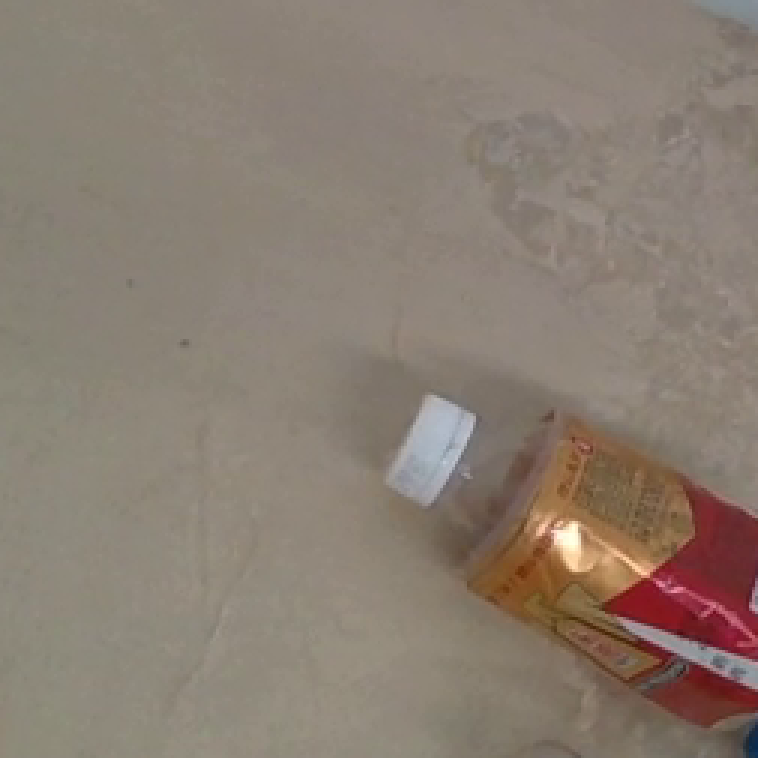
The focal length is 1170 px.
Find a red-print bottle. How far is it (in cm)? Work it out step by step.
Position in the image: (687, 594)
Edges: (559, 636), (655, 460)
Size in pixels = sqrt((655 - 559)^2 + (636 - 460)^2) = 200 px
Actual size ≈ 5.7 cm
Depth = focal length * actual size / size in pixels = 1170 * 5.7 / 200 = 33.3 cm
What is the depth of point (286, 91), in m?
0.433
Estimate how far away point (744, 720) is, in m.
0.339
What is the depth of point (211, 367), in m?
0.356
